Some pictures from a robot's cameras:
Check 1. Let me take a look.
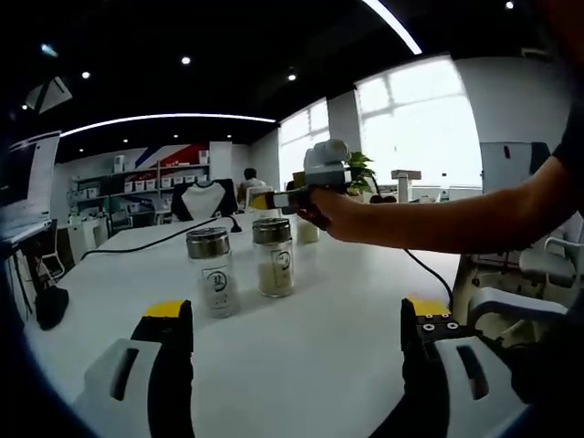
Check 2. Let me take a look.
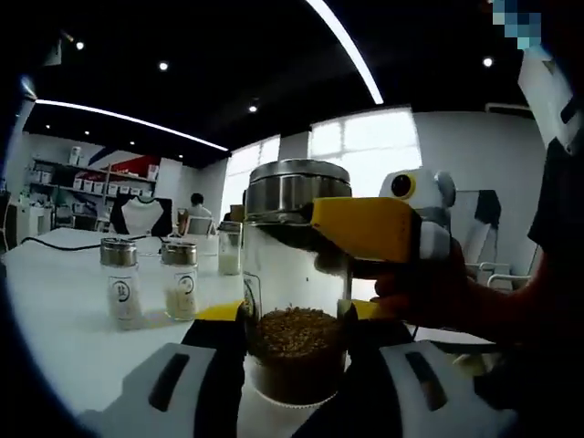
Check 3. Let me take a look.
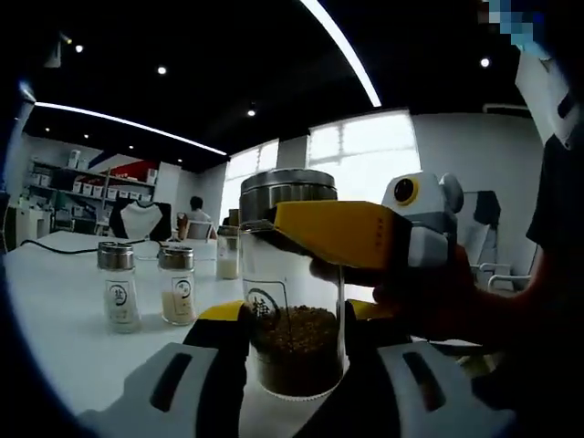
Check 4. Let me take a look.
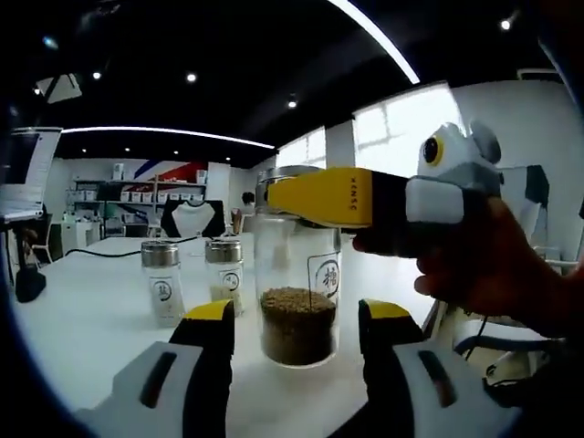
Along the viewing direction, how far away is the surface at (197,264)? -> Somewhere near 0.4 metres.
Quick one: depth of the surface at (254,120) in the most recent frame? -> I'd say 3.4 metres.
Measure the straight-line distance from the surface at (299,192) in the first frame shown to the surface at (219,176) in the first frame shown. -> Roughly 5.1 metres.
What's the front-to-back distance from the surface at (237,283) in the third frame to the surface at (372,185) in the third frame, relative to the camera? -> About 2.0 metres.
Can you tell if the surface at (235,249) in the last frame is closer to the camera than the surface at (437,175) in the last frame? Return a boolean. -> False
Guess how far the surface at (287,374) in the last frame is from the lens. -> It's roughly 0.1 metres from the lens.
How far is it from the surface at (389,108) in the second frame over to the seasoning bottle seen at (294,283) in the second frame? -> Around 3.0 metres, point to point.
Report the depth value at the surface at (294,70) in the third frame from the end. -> The camera is 1.9 metres from the surface at (294,70) in the third frame from the end.
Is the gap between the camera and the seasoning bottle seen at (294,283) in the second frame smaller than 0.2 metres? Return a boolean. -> True
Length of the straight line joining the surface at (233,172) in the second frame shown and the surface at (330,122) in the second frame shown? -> roughly 2.5 metres
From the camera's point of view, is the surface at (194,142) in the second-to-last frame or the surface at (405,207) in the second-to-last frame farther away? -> The surface at (194,142) in the second-to-last frame.
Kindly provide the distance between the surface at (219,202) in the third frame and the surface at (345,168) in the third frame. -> Roughly 3.1 metres.
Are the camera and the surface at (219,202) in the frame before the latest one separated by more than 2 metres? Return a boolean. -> True
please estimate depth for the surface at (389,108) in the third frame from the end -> Roughly 2.2 metres from the viewpoint.
